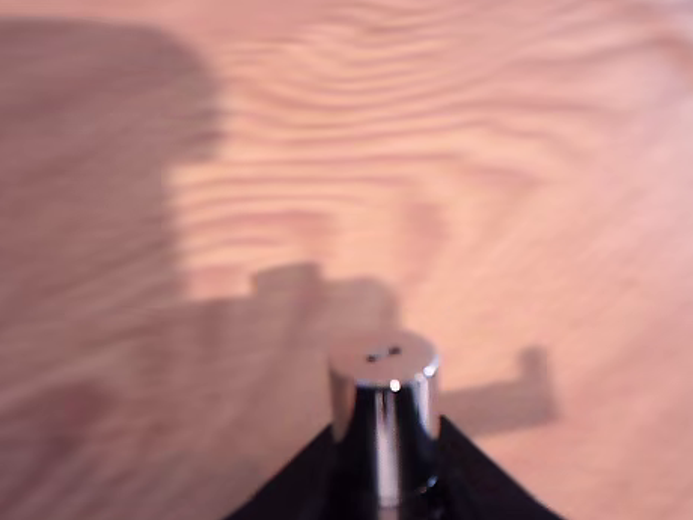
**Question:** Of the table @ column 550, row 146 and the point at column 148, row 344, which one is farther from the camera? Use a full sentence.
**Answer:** Between the point at column 148, row 344 and the table @ column 550, row 146, the one lying at greater depth is the table @ column 550, row 146.

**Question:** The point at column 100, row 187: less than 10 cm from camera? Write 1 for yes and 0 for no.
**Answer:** 0

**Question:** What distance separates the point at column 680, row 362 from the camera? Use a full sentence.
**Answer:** Relative to the camera, the point at column 680, row 362 sits at a depth of 18.9 cm.

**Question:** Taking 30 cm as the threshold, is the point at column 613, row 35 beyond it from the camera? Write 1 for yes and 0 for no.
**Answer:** 0

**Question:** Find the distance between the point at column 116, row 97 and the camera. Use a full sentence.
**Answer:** The image puts the point at column 116, row 97 at a depth of 16.1 cm.

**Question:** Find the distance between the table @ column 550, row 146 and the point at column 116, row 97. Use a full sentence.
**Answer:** The distance of the table @ column 550, row 146 from the point at column 116, row 97 is about 11.3 cm.

